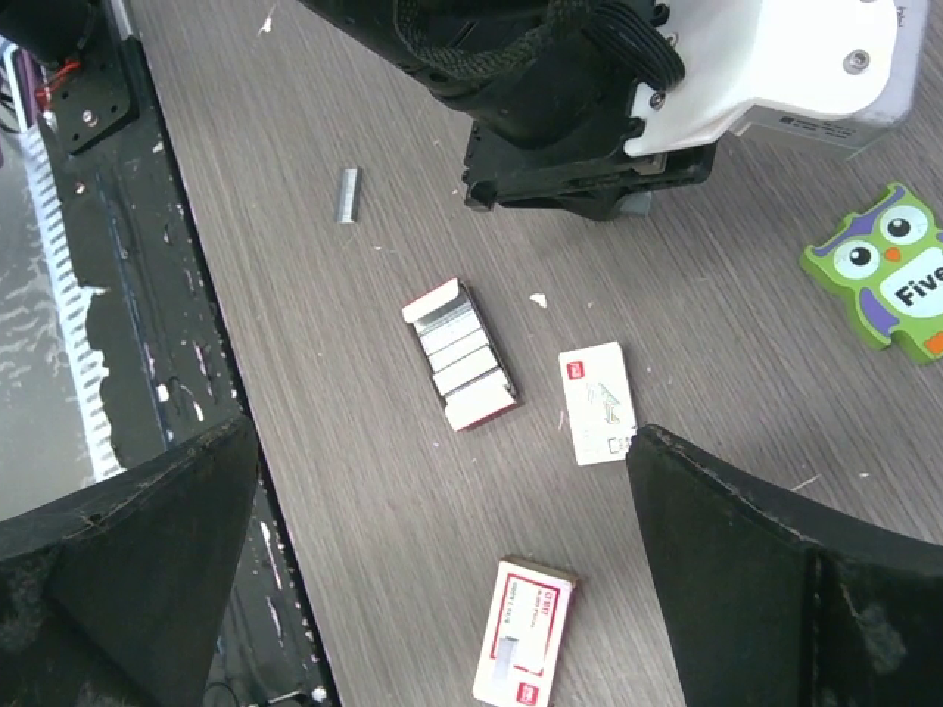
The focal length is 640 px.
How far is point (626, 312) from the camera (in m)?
0.324
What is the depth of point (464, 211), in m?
0.364
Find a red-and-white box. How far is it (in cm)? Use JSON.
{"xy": [532, 595], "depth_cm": 30.7}
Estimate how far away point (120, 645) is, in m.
0.089
